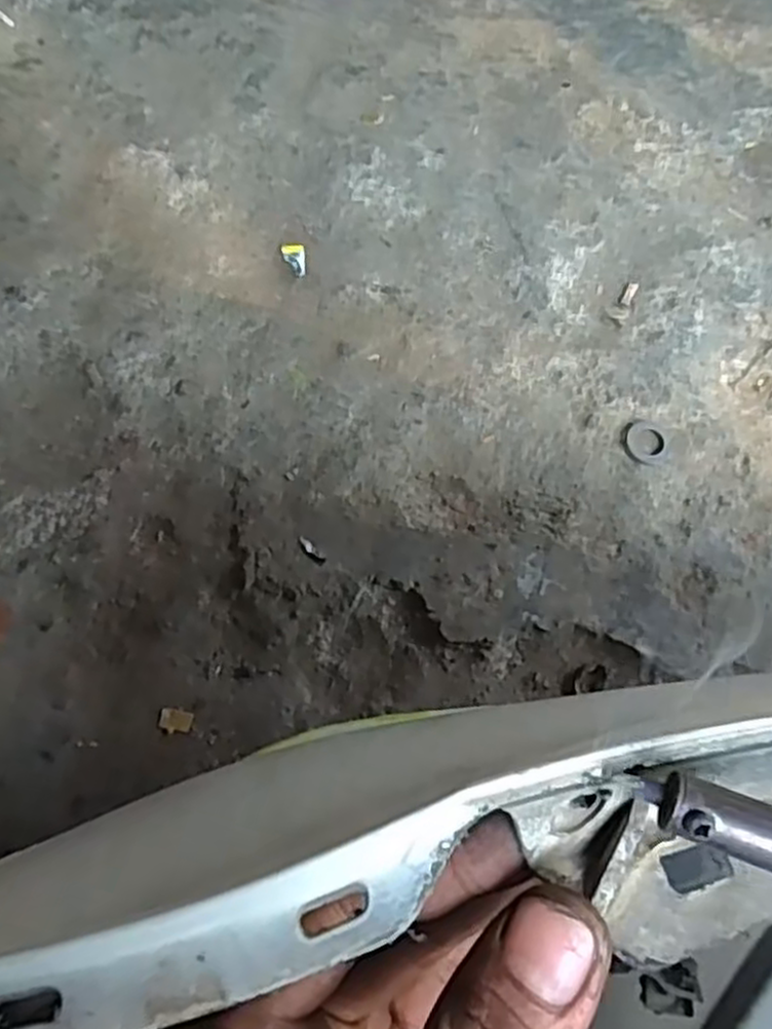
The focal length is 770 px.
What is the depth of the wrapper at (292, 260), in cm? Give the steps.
Edge pixels: (297, 243), (297, 277)
Real span ≈ 3.8 cm
Apparent span = 277 − 243 = 34 px
Depth = focal length × real span ÷ apparent span = 770 × 3.8 ÷ 34 = 86.1 cm
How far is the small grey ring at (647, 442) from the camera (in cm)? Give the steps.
Edge pixels: (644, 421), (644, 464)
Real span ≈ 4.1 cm
Apparent span = 464 − 421 = 43 px
Depth = focal length × real span ÷ apparent span = 770 × 4.1 ÷ 43 = 73.4 cm
